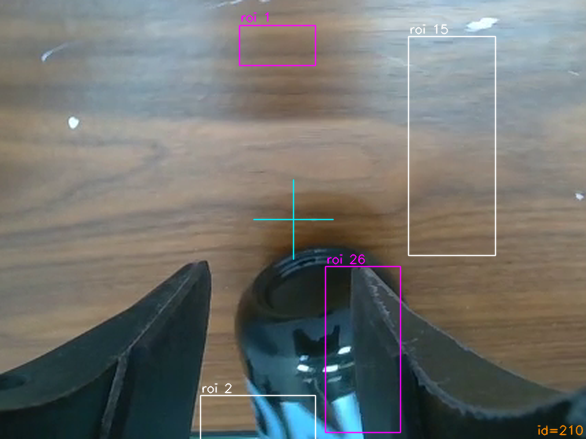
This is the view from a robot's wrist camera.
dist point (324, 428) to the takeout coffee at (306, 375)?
0.8 in.
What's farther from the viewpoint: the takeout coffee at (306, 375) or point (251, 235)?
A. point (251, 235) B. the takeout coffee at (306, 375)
A
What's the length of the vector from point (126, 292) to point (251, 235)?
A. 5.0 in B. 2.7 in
B
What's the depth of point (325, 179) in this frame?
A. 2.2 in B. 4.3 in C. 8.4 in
C
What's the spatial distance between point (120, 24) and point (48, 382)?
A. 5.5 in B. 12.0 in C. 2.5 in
A
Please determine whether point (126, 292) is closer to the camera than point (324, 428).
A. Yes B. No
B
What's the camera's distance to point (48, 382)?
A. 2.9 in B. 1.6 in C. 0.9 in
A
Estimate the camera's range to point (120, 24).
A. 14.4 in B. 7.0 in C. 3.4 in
B
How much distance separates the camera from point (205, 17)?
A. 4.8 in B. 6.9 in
B
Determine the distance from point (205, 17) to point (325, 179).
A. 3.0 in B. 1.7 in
A
